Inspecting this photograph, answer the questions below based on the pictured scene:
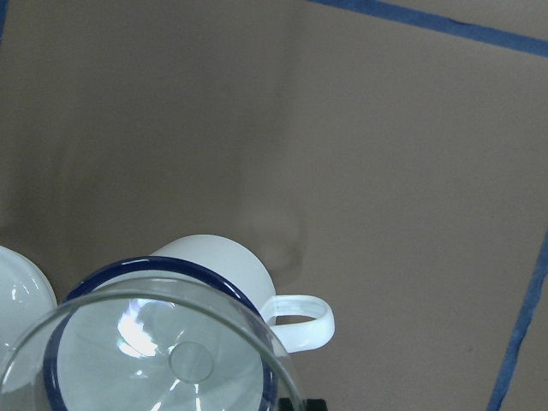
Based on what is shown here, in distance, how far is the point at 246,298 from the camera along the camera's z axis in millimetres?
181

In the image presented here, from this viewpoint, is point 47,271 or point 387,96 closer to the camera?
point 387,96

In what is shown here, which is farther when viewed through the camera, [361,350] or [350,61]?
[361,350]

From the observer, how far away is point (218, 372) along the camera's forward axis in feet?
0.600

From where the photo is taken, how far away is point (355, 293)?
275 mm

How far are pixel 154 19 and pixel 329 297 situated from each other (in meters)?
0.222

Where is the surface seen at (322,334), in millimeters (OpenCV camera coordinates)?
(25, 66, 207)

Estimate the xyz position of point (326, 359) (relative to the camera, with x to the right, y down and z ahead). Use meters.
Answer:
(0.037, 0.108, 0.282)

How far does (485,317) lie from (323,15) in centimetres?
22.9

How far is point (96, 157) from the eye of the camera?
0.277m

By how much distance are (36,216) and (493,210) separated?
31.6 cm

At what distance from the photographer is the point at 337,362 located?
0.281 meters

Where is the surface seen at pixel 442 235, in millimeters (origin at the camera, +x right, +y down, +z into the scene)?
(113, 19, 266)

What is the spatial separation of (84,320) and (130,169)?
0.124 m

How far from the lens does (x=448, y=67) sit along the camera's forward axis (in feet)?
0.834

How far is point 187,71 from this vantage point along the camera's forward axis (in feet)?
0.872

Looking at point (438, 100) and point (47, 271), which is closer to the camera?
point (438, 100)

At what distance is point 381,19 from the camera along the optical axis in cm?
25.4

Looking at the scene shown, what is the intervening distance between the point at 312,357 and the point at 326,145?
14.9 centimetres

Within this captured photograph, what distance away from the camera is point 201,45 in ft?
0.864

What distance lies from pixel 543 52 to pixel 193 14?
225mm
